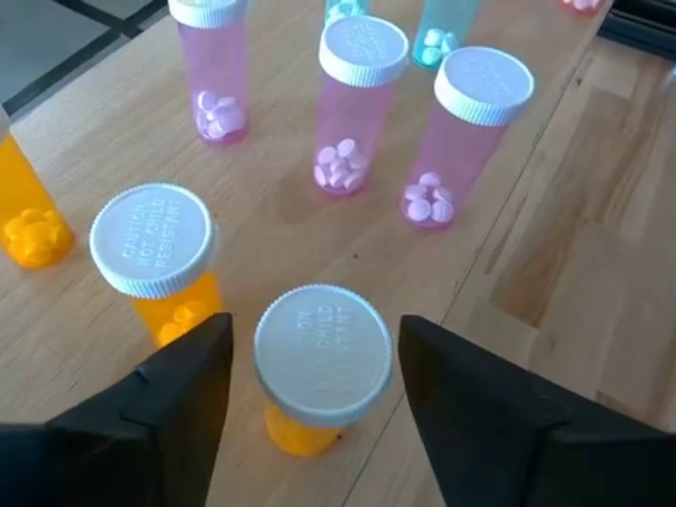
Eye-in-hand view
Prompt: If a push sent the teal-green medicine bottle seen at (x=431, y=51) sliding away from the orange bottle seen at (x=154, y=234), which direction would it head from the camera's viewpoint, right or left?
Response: right

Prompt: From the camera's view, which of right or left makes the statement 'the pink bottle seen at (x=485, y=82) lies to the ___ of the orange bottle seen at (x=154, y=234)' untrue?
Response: left

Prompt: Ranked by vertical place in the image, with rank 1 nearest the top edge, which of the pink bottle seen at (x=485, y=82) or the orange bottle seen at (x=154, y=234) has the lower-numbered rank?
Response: the pink bottle

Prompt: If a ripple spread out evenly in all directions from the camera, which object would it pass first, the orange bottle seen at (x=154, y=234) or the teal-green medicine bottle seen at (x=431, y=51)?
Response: the orange bottle

